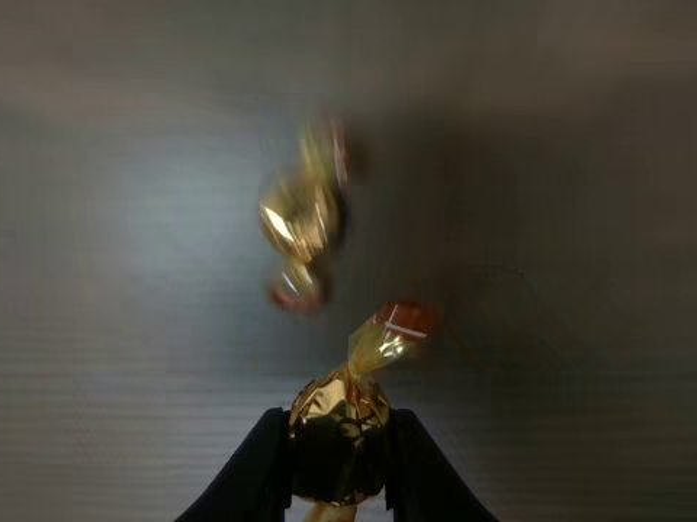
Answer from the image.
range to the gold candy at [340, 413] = 0.085 m
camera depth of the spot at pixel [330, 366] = 0.147 m
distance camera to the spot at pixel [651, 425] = 0.148 m
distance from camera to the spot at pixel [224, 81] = 0.136 m
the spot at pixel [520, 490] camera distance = 0.151 m
